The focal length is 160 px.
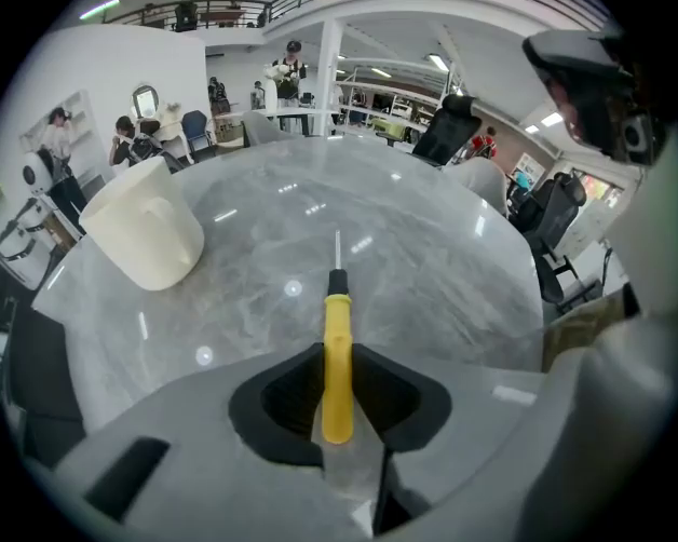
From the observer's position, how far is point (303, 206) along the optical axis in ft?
0.644

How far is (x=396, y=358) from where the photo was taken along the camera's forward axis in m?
0.117

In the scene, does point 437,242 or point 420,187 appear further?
point 420,187

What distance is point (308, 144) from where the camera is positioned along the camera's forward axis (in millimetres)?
353

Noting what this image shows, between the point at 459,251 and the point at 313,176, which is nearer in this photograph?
the point at 459,251

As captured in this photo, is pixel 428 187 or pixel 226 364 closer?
pixel 226 364

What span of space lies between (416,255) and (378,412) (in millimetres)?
158

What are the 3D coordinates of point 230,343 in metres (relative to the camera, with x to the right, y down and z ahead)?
(-0.080, 0.055, 0.102)

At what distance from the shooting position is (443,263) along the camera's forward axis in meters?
0.176

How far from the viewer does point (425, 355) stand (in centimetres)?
11.7

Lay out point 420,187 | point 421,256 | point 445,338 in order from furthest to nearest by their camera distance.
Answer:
1. point 420,187
2. point 421,256
3. point 445,338

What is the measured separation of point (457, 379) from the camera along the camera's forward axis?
0.350 feet

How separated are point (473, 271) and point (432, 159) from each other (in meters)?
1.282

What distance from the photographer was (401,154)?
1.337 ft

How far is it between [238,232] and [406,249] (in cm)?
19.2

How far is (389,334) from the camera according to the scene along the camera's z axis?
12.4cm

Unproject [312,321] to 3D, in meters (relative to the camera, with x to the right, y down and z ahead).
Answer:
(-0.020, 0.039, 0.122)

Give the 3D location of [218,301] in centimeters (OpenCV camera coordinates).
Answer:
(-10.1, 2.7, 11.7)

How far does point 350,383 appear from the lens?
0.090m

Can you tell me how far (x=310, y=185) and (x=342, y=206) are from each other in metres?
0.071

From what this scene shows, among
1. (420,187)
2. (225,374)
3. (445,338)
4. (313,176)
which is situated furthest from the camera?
(420,187)

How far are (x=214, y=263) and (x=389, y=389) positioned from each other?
17.2cm

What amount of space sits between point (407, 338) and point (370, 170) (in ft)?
1.023
